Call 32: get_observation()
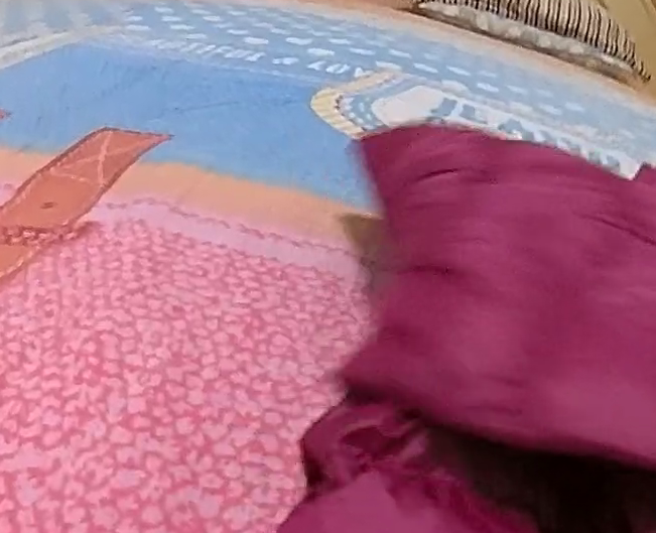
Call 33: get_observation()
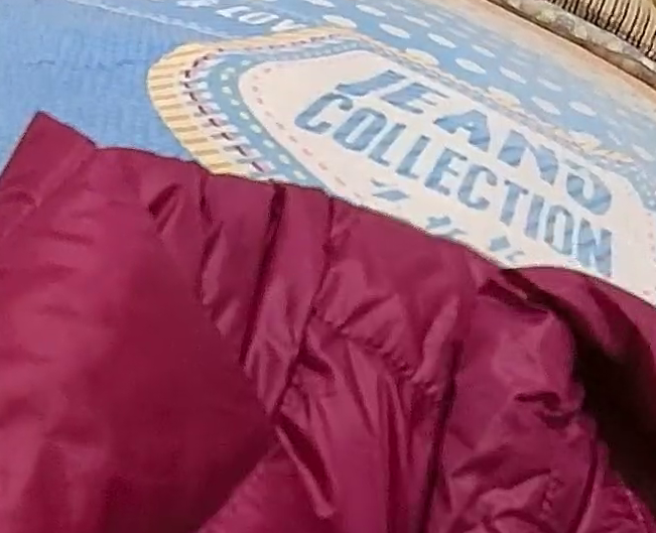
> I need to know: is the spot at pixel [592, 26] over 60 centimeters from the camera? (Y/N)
Y
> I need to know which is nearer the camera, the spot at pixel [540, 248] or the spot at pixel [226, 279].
The spot at pixel [226, 279]
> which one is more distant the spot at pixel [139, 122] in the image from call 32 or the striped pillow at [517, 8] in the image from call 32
The striped pillow at [517, 8] in the image from call 32
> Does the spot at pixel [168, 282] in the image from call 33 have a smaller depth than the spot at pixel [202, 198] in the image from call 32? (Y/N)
Y
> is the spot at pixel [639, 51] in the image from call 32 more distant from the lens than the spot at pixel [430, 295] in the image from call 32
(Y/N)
Y
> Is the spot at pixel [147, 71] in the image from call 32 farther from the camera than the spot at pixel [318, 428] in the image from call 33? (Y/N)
Y
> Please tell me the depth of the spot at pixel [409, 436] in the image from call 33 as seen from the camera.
12.3 centimeters
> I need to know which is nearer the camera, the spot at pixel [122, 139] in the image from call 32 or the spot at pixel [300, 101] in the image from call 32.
The spot at pixel [122, 139] in the image from call 32
